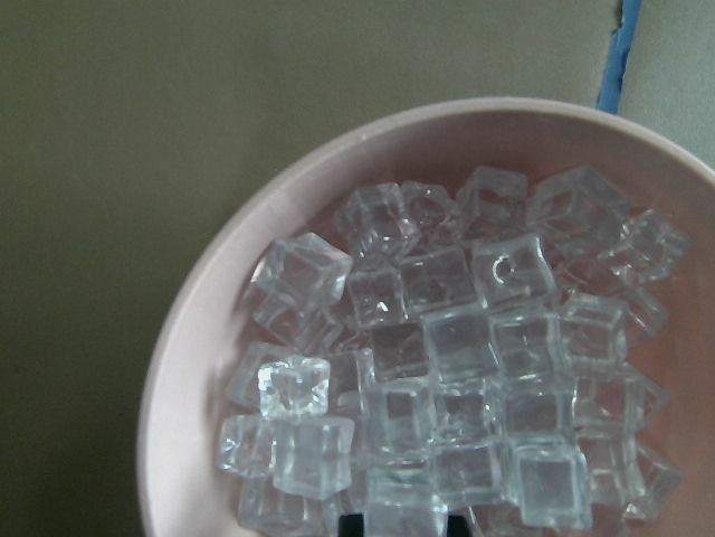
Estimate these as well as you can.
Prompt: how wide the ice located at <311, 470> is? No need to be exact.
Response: about 26 mm

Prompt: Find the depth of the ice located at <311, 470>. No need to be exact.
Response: about 178 mm

